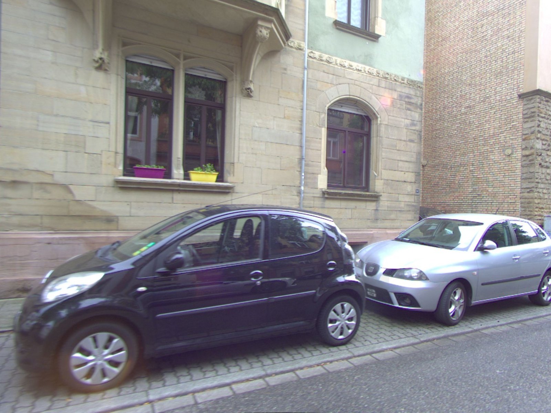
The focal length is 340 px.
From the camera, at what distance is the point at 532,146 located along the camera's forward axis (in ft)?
37.0

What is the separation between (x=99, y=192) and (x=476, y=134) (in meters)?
13.3

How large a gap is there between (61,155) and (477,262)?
20.3 feet

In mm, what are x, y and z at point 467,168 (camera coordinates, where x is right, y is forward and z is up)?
(7612, 13284, 1456)

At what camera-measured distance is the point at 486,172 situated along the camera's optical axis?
1257 centimetres

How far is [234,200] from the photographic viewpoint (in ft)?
20.7

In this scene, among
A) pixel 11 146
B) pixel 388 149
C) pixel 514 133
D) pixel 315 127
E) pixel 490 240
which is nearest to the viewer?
pixel 11 146

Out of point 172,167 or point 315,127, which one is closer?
point 172,167

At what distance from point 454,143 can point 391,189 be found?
7367 mm

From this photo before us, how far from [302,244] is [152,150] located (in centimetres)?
781

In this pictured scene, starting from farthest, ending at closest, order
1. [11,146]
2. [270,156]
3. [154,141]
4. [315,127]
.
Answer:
1. [154,141]
2. [315,127]
3. [270,156]
4. [11,146]

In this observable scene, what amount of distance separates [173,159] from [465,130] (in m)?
12.2

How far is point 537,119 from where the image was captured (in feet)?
37.4

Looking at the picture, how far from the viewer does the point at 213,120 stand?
681 centimetres

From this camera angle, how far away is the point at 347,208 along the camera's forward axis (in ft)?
25.5

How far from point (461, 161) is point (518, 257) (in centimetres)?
951

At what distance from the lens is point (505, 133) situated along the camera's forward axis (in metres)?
12.0

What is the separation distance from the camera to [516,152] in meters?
11.7

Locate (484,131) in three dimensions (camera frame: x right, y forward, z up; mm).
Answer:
(7921, 12659, 2718)

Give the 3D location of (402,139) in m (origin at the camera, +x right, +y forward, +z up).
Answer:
(3.21, 8.52, 1.63)

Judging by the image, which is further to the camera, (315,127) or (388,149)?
(388,149)

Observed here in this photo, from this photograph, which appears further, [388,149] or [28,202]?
[388,149]

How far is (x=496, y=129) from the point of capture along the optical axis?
1229cm
